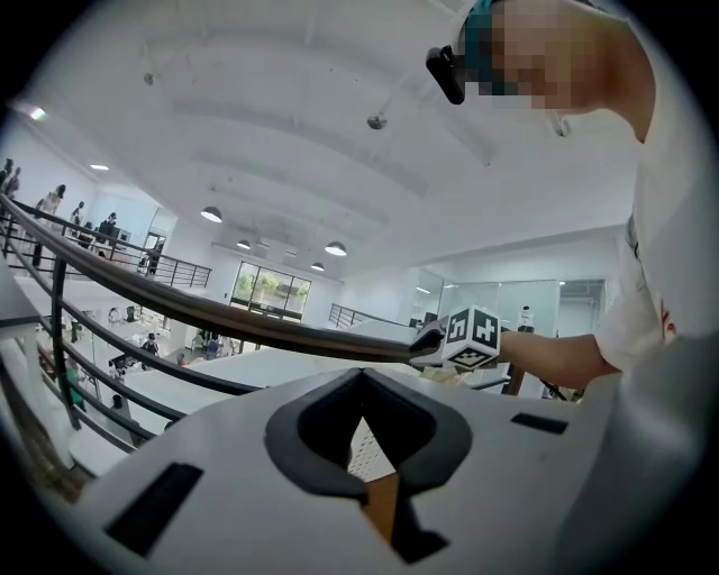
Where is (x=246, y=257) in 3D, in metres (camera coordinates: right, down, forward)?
(-4.254, -1.110, 5.823)

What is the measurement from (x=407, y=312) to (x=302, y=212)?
4.097 metres

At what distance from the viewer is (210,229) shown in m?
4.988

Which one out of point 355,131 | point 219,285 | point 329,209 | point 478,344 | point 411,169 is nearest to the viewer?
point 478,344

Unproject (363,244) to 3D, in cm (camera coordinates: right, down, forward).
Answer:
(21.0, -147.7, 581.2)

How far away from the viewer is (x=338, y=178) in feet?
10.898

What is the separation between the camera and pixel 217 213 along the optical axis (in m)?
2.952

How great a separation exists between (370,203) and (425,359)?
4.305 m

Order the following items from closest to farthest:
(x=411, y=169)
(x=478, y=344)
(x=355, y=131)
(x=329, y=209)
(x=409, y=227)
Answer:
1. (x=478, y=344)
2. (x=355, y=131)
3. (x=411, y=169)
4. (x=409, y=227)
5. (x=329, y=209)

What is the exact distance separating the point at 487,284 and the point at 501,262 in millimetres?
618

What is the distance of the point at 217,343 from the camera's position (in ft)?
18.524

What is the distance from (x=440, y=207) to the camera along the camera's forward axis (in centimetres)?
273.1

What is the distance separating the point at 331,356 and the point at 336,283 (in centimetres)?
643.1

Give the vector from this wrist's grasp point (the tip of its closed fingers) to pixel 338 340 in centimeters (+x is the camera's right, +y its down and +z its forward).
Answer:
(-6.4, 11.1, 38.7)

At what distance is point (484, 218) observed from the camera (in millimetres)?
1868

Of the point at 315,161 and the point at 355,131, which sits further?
the point at 315,161

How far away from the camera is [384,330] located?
91.40 inches

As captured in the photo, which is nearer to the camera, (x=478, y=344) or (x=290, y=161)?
(x=478, y=344)

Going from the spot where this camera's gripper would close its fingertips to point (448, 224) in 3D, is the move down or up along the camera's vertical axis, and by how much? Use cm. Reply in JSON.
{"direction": "up", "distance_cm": 107.5}

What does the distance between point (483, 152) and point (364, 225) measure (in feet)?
11.381

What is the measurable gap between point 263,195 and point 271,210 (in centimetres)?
49.7

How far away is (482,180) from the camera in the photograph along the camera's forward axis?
194.7cm

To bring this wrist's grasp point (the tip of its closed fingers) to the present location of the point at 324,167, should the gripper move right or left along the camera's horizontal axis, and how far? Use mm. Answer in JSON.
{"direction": "left", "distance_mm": 700}

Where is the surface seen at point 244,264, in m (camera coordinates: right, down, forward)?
(-4.379, -0.858, 5.866)

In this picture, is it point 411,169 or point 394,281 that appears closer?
point 411,169

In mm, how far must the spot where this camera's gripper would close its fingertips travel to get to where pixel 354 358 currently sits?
443

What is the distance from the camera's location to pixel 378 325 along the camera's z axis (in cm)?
229.6
